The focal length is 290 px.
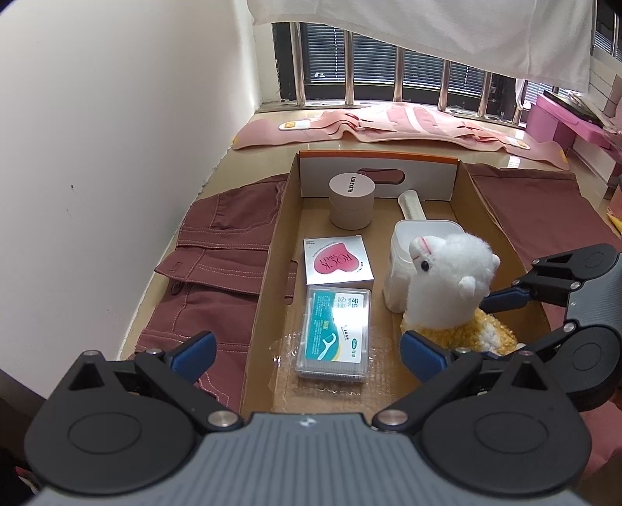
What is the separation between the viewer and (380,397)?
21.7cm

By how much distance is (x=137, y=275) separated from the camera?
0.302 meters

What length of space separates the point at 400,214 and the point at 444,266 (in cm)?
22.1

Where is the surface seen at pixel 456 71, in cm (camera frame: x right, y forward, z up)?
(44.9, 66.3, 58.2)

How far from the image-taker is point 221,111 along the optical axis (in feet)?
1.695

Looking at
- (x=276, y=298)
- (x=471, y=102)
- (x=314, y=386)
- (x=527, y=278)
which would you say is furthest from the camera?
(x=471, y=102)

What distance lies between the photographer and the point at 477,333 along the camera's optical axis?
19.0cm

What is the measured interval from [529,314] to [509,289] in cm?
4.2

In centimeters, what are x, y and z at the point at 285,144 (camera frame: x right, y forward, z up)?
(-4.9, 56.1, 23.9)

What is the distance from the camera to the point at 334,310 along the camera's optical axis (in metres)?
0.246

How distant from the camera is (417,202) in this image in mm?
361

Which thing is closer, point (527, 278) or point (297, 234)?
point (527, 278)

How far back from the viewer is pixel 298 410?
0.698 ft

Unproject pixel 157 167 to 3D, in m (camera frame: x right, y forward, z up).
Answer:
(-0.200, 0.331, 0.124)

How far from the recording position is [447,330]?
192 millimetres

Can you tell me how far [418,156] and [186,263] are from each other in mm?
322

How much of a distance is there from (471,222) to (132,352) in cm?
42.3

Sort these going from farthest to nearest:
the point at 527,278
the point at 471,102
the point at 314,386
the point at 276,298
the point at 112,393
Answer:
1. the point at 471,102
2. the point at 276,298
3. the point at 314,386
4. the point at 527,278
5. the point at 112,393

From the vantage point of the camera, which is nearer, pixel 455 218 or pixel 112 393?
pixel 112 393

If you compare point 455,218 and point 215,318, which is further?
point 455,218

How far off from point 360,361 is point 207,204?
11.88 inches

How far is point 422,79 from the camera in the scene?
710 mm

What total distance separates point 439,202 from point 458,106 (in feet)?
1.959
